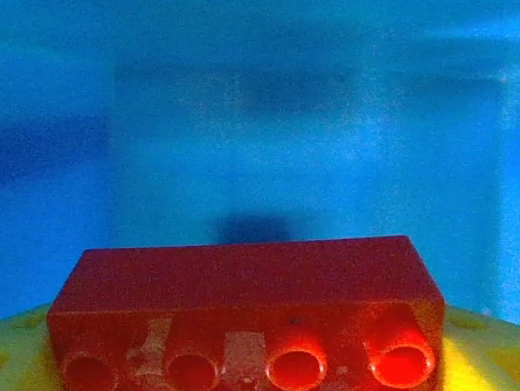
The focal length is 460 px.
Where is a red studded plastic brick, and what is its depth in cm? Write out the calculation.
Pixel: (302, 336)
Endpoints: (50, 333), (441, 333)
Size in pixels = 441 − 50 = 391 px
True size ≈ 6.3 cm
Depth = focal length × true size ÷ size in pixels = 460 × 6.3 ÷ 391 = 7.4 cm
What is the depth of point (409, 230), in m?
0.149
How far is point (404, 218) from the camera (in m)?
0.148
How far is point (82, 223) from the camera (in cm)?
14.3
